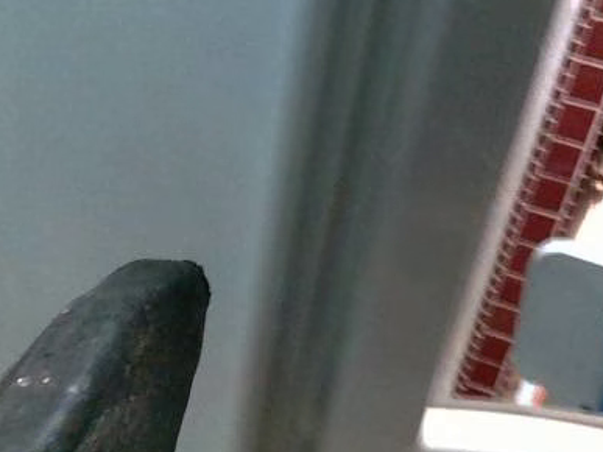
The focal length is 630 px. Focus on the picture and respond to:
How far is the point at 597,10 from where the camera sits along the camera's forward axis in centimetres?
69.5

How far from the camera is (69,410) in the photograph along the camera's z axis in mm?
63

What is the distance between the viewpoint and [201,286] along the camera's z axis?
0.269 feet

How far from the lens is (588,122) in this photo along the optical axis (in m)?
0.737

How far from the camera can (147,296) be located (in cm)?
7.7

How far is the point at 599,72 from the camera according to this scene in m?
0.713

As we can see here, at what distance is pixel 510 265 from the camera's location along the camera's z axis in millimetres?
837

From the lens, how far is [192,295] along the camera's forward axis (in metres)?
0.080

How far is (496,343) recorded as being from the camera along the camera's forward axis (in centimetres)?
88.6
